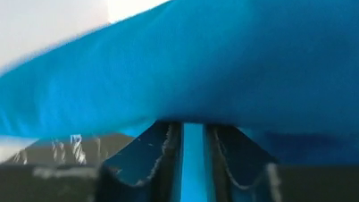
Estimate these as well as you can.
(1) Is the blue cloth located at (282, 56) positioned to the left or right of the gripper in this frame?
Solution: Right.
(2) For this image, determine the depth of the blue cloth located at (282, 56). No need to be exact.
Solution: 11 cm.
